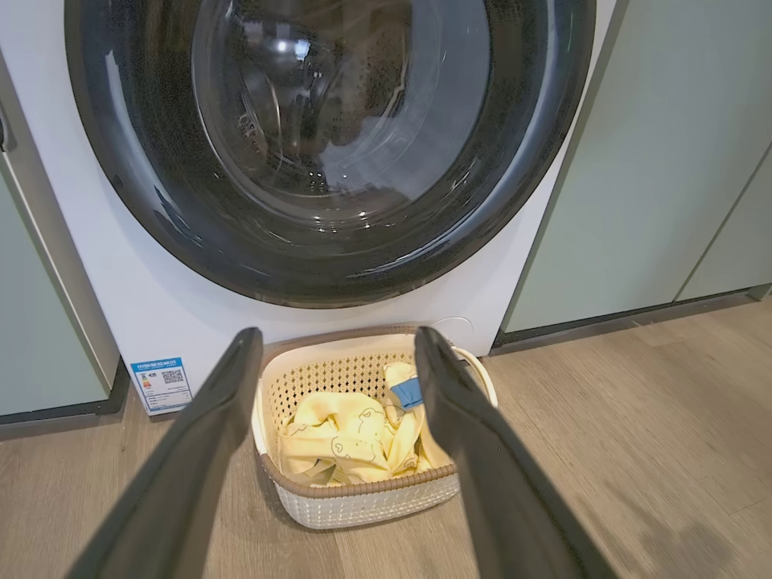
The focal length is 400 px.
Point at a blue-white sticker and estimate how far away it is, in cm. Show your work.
Location: (160, 375)
Edges: (140, 391), (185, 377)
Size in the image = √((185 − 140)² + (391 − 377)²) = 47 px
True size ≈ 7.0 cm
Distance from the camera = focal length × true size ÷ size in the image = 400 × 7.0 ÷ 47 = 59.6 cm
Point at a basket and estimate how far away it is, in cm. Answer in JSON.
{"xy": [331, 363], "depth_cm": 60.5}
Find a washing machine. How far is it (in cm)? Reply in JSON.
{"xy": [303, 147], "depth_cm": 43.7}
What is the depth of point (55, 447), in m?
0.598
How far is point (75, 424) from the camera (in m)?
0.632
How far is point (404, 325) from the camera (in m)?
0.622
